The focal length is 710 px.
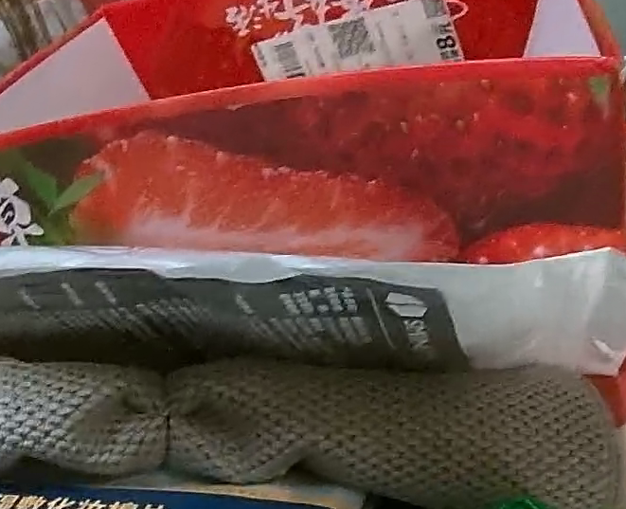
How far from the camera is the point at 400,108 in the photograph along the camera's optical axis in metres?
0.215

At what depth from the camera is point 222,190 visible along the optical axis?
0.820 ft

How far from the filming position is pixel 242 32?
441 mm

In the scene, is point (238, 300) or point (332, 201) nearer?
point (238, 300)

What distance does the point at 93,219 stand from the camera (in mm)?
272

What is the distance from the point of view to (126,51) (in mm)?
466

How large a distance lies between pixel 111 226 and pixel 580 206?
0.174 m

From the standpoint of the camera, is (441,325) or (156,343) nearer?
(441,325)

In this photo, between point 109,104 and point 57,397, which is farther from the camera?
point 109,104

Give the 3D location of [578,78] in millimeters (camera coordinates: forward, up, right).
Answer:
(194, 54, 78)

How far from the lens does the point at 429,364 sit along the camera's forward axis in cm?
20.0

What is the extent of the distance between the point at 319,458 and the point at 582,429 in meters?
0.080

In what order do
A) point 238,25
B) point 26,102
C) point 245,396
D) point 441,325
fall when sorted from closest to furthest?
point 441,325
point 245,396
point 26,102
point 238,25

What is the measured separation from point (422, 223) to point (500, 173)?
33 mm

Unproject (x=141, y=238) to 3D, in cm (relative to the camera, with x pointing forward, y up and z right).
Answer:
(27.2, 0.7, -6.7)

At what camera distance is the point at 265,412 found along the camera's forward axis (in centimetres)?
20.0

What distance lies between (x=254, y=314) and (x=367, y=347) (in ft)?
0.107

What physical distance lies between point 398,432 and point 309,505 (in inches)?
1.30

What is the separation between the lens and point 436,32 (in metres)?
0.410

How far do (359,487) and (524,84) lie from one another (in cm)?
12.9

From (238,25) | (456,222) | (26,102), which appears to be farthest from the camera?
(238,25)

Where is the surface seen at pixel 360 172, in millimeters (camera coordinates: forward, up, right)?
(232, 27, 16)

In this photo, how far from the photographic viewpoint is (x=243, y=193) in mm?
249
